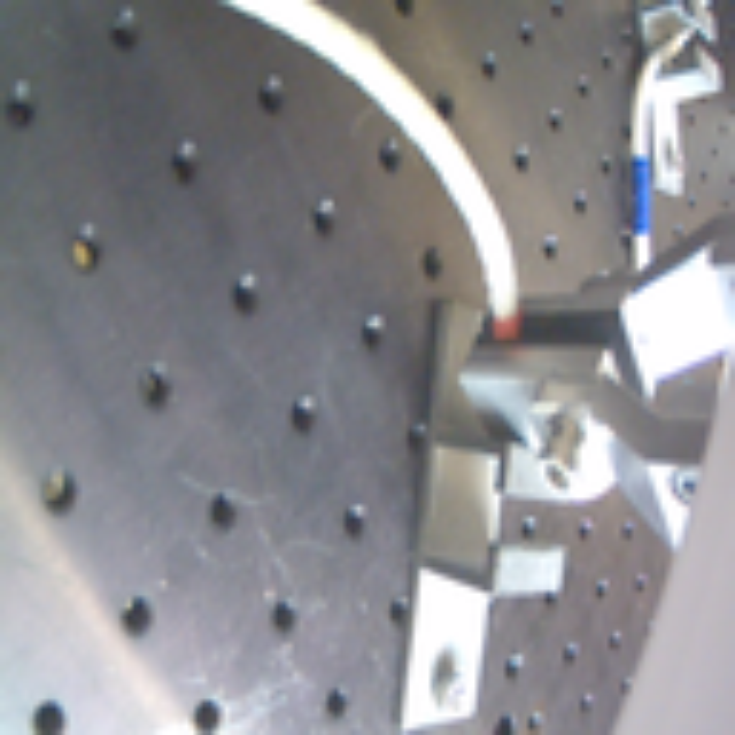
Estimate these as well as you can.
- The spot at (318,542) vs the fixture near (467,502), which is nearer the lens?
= spot at (318,542)
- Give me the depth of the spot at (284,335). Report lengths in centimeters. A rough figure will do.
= 13
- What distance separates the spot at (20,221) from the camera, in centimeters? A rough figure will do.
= 10
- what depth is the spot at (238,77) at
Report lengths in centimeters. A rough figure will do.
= 12
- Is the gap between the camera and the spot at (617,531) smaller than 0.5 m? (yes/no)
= Yes.
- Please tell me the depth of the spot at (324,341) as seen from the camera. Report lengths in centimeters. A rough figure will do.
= 14
